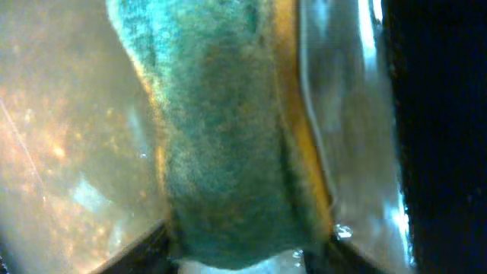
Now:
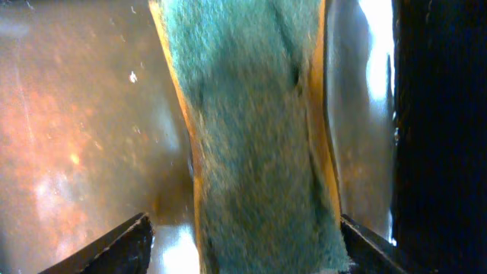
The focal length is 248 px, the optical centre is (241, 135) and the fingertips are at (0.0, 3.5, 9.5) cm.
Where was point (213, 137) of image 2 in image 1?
[170, 100]
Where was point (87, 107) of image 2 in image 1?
[58, 97]
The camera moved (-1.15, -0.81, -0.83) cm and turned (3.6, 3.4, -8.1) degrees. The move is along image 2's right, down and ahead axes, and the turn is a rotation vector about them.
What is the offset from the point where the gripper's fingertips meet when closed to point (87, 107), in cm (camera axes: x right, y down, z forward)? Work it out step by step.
In image 1: (58, 97)
Lens distortion: small
With the camera's turn undone = (58, 97) rotated by (-3.6, -3.4, 8.1) degrees = (43, 84)
Parallax in x = 43 - 87 = -44 px
Pixels from centre = 43 - 241 = -198 px
Depth = (focal length * move right - pixels from centre * move ahead) / parallax = (248 * (-1.15) - (-198) * (-0.83)) / (-44) = (-285.2 - 164.34) / (-44) = -449.54 / (-44) = 10.2 cm
Right of the camera = (x - centre x) * depth / focal length = (87 - 241) * 10.2 / 248 = -6.3 cm
Down from the camera = (y - centre y) * depth / focal length = (107 - 135) * 10.2 / 248 = -1.2 cm
Offset = (right, down, depth) - fingertips = (-6.3, -1.2, 10.2) - (0.0, 3.5, 9.5) = (-6.3, -4.7, 0.7) cm
Between the fingers? no
